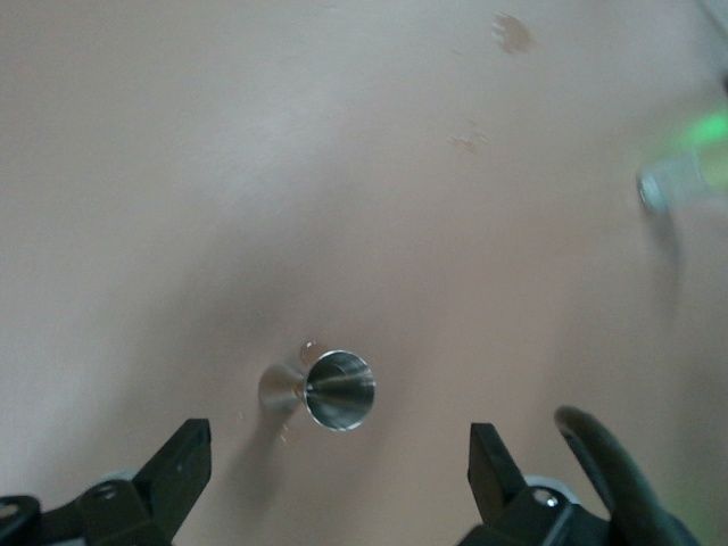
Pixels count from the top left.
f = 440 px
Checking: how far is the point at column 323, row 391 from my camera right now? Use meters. 0.283 m
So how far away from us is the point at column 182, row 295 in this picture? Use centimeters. 34.8 cm
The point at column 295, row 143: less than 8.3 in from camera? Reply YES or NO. NO
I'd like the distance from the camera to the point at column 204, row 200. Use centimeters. 37.1 cm
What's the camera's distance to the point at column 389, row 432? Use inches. 16.0 in
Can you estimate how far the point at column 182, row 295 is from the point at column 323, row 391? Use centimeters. 14.7 cm
